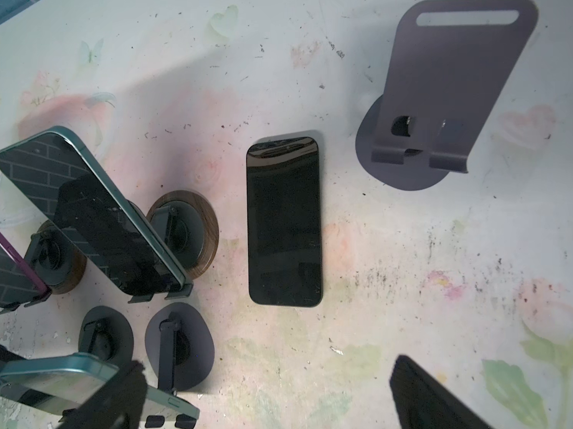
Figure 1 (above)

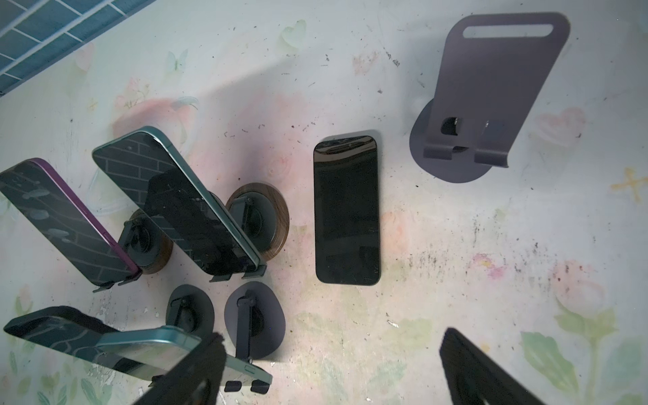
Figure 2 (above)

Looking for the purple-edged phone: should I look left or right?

left

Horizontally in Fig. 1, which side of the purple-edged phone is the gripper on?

right

